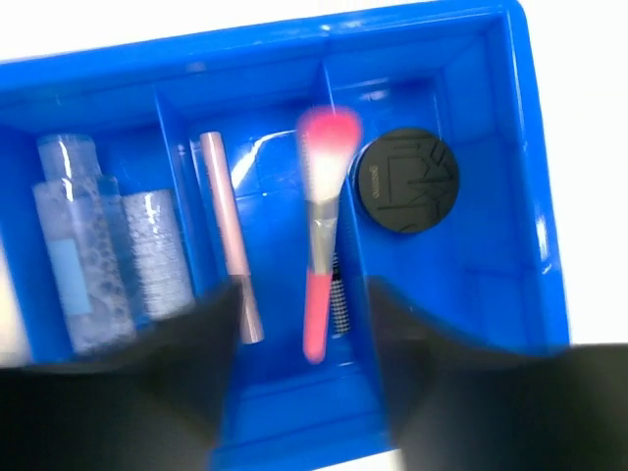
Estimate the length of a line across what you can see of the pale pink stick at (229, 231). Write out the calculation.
Physical span ≈ 13.0 cm
Edges: (208, 131), (254, 342)
Span in pixels = √((254 − 208)² + (342 − 131)²) = 216 px
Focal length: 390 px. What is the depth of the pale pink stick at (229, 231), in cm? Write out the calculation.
Distance = focal length × physical span ÷ span in pixels = 390 × 13.0 ÷ 216 = 23.5 cm
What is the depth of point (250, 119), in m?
0.24
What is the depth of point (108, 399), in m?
0.06
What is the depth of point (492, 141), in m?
0.20
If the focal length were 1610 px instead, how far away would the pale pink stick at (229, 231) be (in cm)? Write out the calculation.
Distance = focal length × physical span ÷ span in pixels = 1610 × 13.0 ÷ 216 = 96.9 cm
